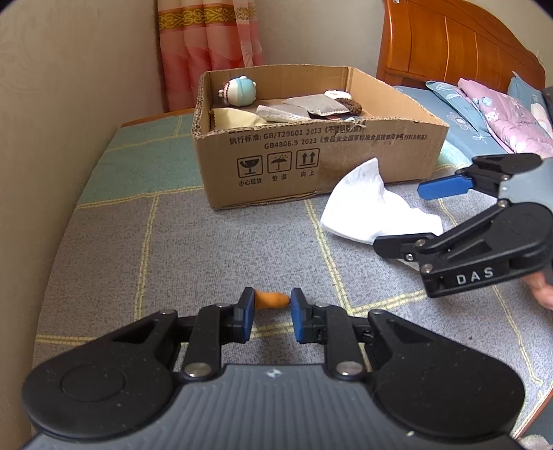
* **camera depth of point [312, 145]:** 198 millimetres
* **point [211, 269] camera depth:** 189 millimetres
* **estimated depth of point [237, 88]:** 327 millimetres
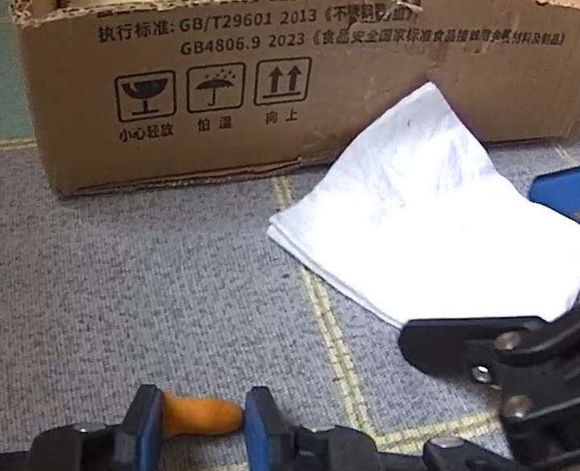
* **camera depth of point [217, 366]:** 177 millimetres
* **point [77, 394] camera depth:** 162 millimetres
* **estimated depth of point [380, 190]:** 225 millimetres
